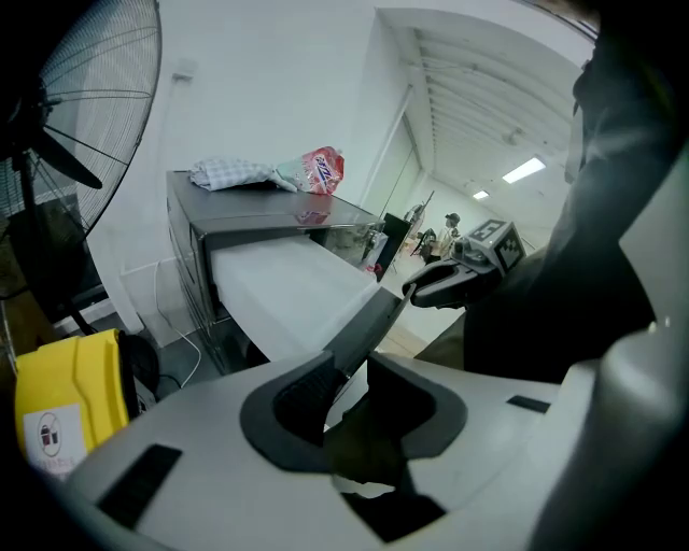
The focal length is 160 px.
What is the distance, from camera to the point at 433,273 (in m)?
0.260

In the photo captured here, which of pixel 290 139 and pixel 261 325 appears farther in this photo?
pixel 290 139

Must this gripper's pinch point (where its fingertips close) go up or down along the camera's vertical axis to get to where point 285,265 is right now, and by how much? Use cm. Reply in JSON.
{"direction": "up", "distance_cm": 6.5}

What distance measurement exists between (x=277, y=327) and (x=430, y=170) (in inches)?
241.59

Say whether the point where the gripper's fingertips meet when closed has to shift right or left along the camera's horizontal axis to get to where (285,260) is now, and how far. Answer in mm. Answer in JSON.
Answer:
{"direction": "left", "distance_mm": 91}

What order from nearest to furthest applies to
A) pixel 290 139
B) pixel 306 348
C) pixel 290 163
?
pixel 306 348
pixel 290 163
pixel 290 139

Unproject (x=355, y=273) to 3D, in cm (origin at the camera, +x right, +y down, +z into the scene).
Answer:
(1.4, 0.0, 25.4)

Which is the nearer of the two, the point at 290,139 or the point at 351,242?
the point at 351,242

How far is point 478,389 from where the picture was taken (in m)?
0.048

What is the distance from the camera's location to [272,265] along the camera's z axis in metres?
0.195

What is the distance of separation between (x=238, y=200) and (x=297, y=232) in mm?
125

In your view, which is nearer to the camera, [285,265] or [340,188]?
[285,265]

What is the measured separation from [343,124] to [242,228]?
4.588ft

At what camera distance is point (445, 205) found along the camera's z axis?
4.417 meters

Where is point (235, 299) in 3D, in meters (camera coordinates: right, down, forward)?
(-0.132, 0.030, 0.168)

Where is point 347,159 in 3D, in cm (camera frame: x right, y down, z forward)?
(0.1, -105.9, 131.8)

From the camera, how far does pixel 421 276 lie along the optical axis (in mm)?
258

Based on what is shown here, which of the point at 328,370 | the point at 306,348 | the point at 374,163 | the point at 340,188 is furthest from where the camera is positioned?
the point at 374,163

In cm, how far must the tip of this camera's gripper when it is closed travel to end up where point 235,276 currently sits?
15.0

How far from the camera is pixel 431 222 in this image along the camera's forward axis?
468.4 centimetres

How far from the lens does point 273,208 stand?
271mm

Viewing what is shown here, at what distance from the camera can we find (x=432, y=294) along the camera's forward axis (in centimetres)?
20.9

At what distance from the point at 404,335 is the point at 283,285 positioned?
2.116 m

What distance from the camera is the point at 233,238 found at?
0.175m

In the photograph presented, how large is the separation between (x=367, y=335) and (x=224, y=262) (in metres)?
0.183

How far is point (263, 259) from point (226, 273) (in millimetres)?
48

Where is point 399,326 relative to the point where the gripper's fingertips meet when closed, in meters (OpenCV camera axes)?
(0.699, 0.650, 1.948)
